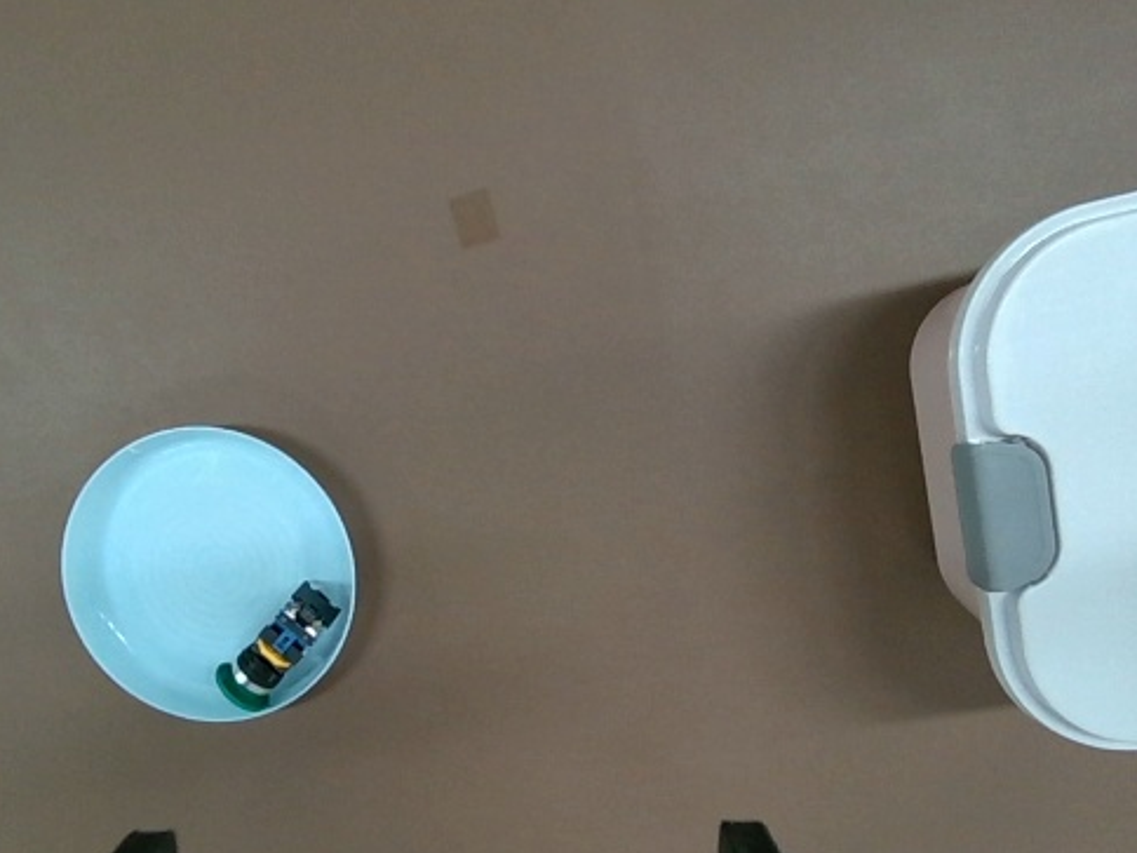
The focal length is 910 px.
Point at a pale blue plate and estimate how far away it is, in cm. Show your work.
Position in the image: (200, 527)
Edge pixels: (62, 574), (355, 574)
Apparent size = 355 - 62 = 293 px
Real size ≈ 18.5 cm
Distance = focal length · real size / apparent size = 910 · 18.5 / 293 = 57.5 cm
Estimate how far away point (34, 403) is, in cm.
56.6
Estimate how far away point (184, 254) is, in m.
0.545
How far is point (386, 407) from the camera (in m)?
0.550
